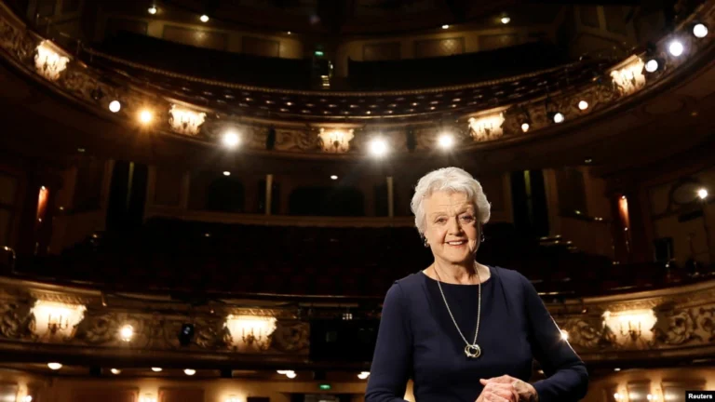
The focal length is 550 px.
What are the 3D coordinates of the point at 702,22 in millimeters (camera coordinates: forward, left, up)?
(5895, -3715, 1920)

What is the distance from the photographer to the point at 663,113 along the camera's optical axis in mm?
7207

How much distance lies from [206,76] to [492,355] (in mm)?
11301

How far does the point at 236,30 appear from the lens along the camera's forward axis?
43.4ft

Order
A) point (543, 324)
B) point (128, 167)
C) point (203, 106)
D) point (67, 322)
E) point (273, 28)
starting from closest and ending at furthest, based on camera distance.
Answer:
point (543, 324) → point (67, 322) → point (203, 106) → point (128, 167) → point (273, 28)

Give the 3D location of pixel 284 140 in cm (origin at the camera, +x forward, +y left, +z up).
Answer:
(884, 118, 98)

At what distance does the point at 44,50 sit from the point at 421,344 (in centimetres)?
702

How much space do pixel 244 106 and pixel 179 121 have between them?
128 centimetres

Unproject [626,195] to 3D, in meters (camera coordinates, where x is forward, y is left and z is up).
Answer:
(9.46, -4.64, 0.09)

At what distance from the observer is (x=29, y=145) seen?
812cm

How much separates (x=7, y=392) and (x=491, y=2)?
1087 centimetres

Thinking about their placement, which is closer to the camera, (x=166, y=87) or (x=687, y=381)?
(x=687, y=381)

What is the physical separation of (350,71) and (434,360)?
481 inches

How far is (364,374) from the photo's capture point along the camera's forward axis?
247 inches

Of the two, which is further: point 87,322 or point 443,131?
point 443,131

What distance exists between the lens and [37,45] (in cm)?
638

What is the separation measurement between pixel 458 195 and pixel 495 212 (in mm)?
9935

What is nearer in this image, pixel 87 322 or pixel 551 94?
pixel 87 322

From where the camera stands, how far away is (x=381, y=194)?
11.0m

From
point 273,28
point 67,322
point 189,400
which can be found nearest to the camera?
point 67,322

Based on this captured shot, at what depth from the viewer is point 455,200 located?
1009mm

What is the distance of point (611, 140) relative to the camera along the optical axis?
802 centimetres

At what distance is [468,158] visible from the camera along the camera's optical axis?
8789 mm
